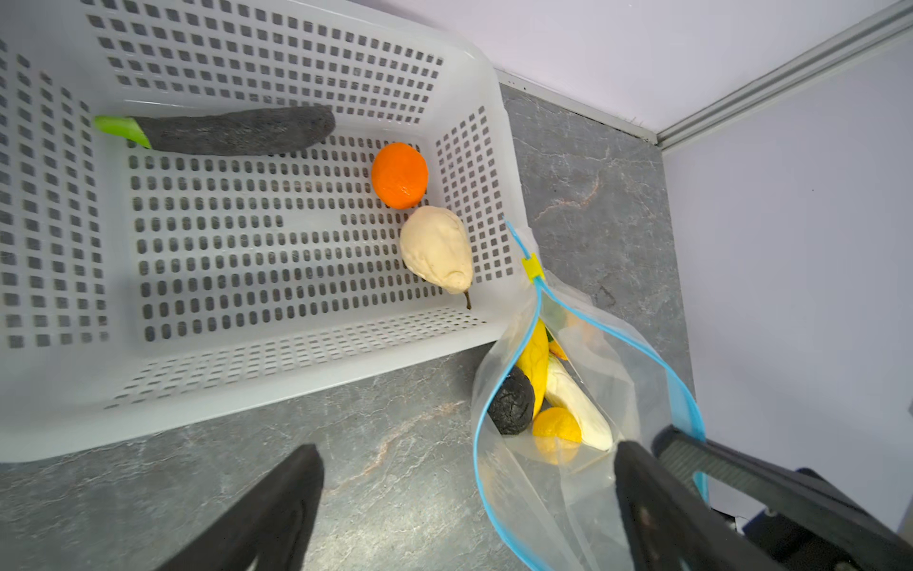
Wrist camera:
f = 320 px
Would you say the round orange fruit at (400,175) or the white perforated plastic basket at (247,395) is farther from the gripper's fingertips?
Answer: the round orange fruit
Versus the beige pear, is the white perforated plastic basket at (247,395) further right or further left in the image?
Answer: left
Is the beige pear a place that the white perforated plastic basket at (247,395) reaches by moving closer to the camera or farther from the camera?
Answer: farther
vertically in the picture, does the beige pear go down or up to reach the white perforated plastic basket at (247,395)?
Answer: down
